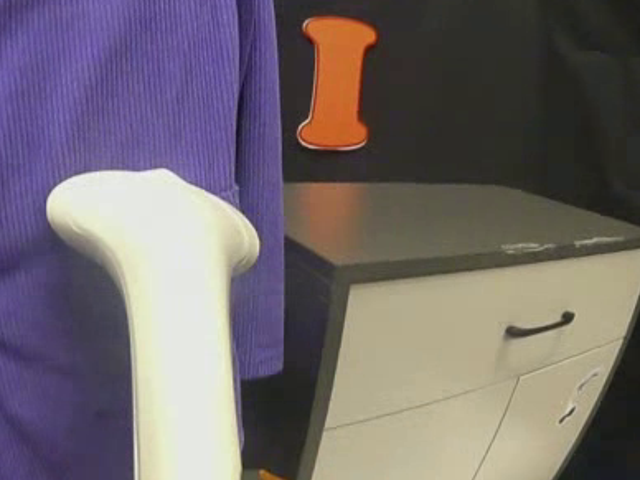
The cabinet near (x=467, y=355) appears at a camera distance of 50.6 centimeters.
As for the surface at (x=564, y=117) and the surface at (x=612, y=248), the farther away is the surface at (x=564, y=117).
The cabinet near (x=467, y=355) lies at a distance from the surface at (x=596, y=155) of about 105.4 centimeters.
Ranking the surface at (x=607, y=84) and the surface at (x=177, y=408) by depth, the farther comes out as the surface at (x=607, y=84).
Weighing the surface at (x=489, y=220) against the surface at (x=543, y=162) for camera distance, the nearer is the surface at (x=489, y=220).
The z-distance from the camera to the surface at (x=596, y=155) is 128.6 centimeters.
